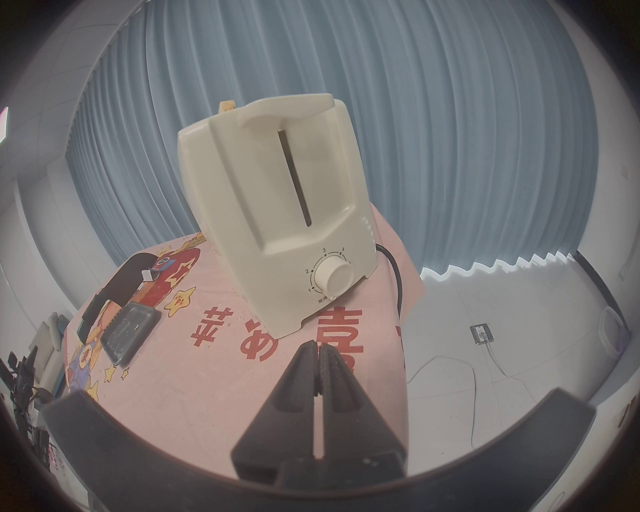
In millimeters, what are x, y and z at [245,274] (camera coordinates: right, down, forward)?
(-47, 11, 103)

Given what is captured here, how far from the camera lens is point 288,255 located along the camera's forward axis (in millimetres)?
110

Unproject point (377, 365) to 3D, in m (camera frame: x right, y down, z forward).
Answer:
(0.040, 0.076, 0.105)

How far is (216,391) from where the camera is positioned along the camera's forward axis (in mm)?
106

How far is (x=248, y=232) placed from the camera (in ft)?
0.30

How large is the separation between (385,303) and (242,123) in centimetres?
16.4

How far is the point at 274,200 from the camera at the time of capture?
0.10 m

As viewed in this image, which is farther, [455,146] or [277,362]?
[455,146]

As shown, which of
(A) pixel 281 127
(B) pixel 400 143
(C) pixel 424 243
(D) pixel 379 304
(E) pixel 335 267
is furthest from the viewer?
(C) pixel 424 243

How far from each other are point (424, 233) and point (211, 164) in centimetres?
106.5

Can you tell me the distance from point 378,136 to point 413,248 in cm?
67.1

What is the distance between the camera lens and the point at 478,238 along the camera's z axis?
32.97 inches

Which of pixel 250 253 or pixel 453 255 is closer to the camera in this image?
pixel 250 253

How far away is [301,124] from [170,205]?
1502mm

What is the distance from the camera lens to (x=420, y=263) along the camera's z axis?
1.04 m

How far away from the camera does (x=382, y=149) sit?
0.70 m

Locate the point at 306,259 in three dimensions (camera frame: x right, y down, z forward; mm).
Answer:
(-9, 2, 118)

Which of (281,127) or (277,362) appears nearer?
(281,127)

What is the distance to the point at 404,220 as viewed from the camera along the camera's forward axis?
92.4 cm

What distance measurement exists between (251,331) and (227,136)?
157 mm

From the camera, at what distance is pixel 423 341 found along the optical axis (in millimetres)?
763

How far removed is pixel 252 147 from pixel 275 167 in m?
0.02

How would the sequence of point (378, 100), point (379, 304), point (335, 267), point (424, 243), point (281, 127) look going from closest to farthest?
1. point (281, 127)
2. point (335, 267)
3. point (379, 304)
4. point (378, 100)
5. point (424, 243)
